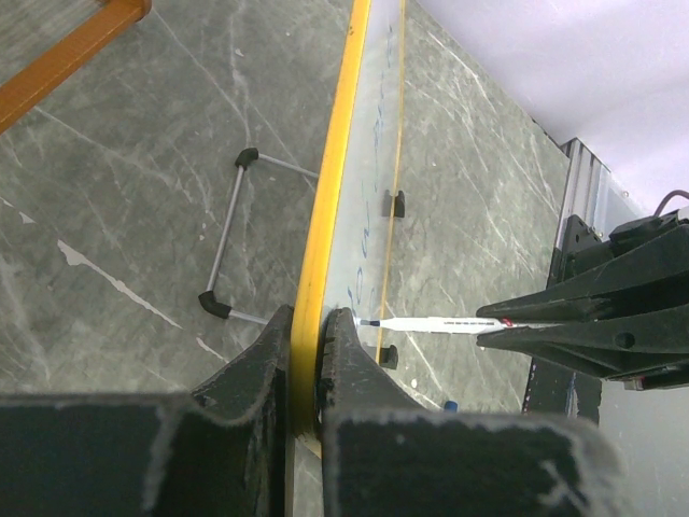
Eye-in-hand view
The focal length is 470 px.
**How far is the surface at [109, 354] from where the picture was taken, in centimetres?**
29.5 cm

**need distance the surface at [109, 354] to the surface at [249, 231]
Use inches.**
5.6 in

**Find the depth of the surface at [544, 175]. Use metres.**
0.692 m

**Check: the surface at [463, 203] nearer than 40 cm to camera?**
no

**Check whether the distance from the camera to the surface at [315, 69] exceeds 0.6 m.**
no

